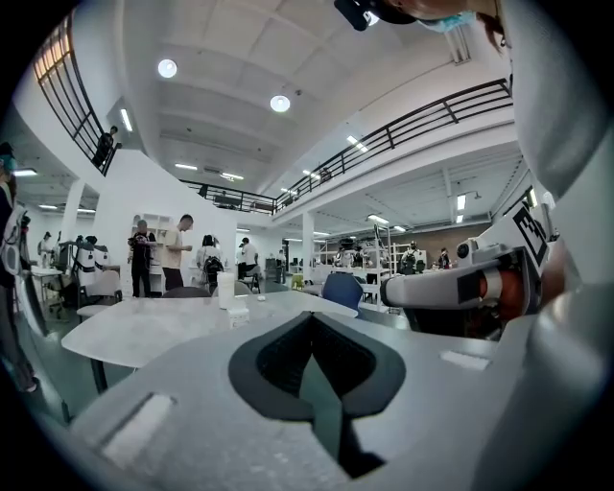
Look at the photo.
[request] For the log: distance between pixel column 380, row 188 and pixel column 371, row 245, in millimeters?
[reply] 1205 mm
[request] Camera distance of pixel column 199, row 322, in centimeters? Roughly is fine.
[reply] 45 cm
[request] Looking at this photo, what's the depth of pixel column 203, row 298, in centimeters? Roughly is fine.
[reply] 75 cm
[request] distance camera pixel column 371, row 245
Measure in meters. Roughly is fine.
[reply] 2.68 m
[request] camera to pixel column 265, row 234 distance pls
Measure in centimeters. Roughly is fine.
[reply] 662 cm
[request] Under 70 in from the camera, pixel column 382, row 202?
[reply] No
